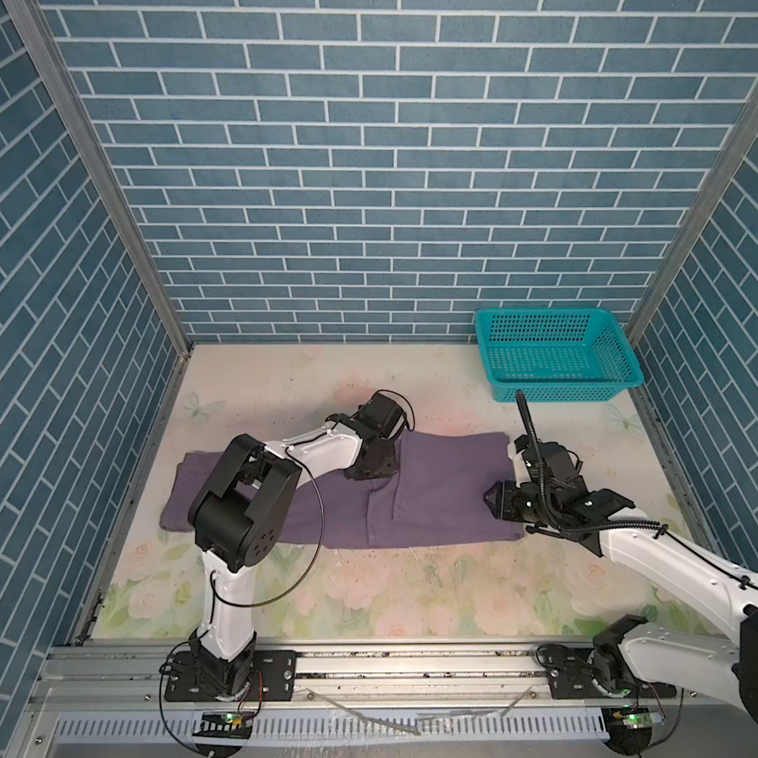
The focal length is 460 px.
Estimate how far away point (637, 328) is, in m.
1.203
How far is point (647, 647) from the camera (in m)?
0.605
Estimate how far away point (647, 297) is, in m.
1.142
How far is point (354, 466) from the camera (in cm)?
71.8
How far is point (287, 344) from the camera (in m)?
1.265
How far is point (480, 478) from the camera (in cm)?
94.3
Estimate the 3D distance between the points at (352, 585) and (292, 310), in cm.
67.9
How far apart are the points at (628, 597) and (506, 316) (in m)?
0.673
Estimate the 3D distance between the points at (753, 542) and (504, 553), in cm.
45.1
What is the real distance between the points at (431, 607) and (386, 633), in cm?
9.1
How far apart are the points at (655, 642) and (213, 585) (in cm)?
57.0
